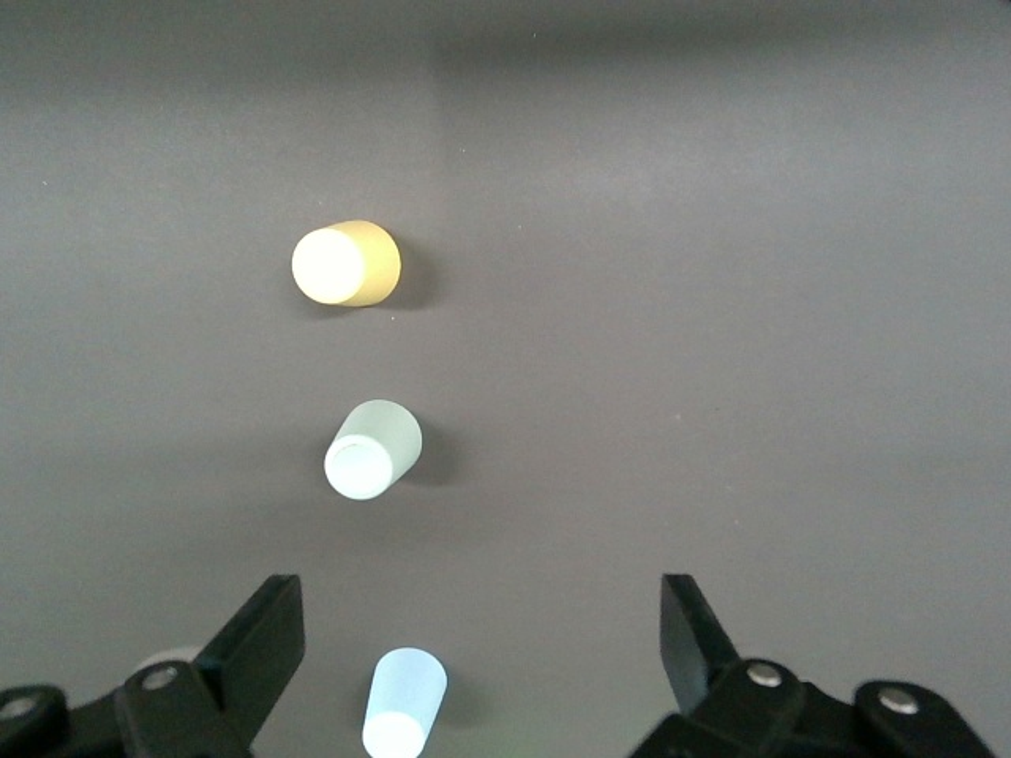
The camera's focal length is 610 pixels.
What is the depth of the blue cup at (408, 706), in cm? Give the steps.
Actual span ≈ 6.8 cm
Edge pixels: (368, 695), (437, 714)
Span in the image = sqrt((437 - 368)^2 + (714 - 695)^2) = 72 px
Depth = focal length * actual span / span in the image = 610 * 6.8 / 72 = 57.6 cm
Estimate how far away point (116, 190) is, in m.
0.536
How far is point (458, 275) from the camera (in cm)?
54.6
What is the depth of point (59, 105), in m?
0.522
